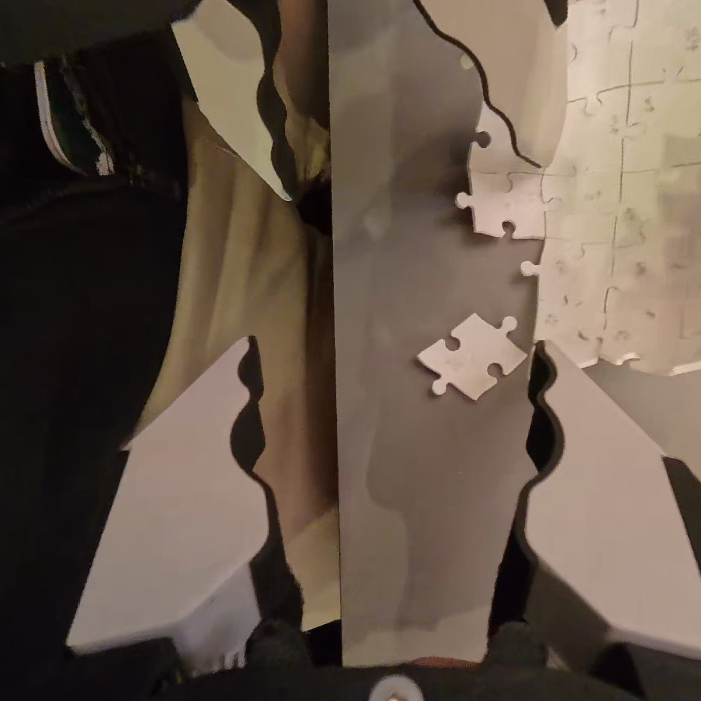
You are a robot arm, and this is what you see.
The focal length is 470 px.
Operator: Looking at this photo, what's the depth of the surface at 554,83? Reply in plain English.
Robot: 5.5 inches, roughly.
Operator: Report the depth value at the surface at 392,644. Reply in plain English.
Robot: Depth: 6.5 inches.
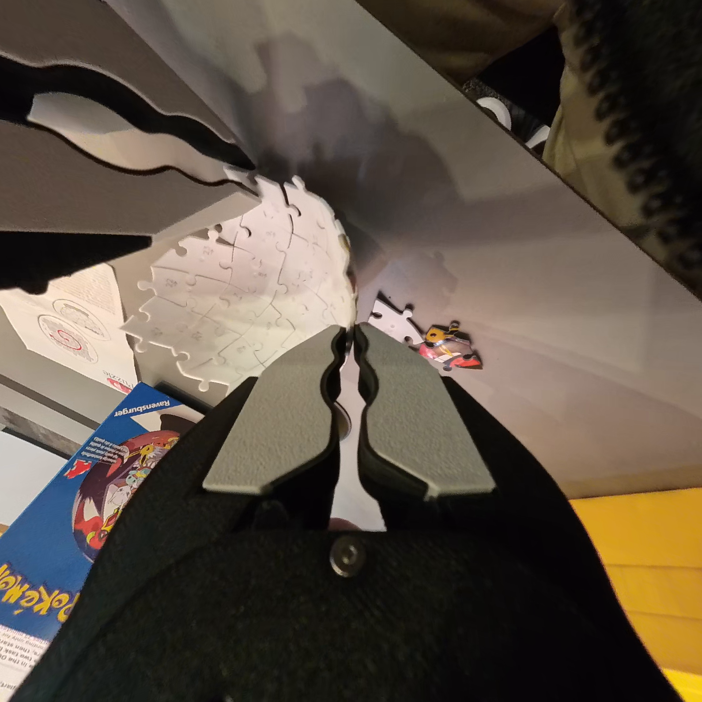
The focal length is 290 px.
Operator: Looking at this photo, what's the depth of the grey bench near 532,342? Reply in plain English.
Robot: 6.6 inches, roughly.
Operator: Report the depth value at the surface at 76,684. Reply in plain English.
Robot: Depth: 1.5 inches.
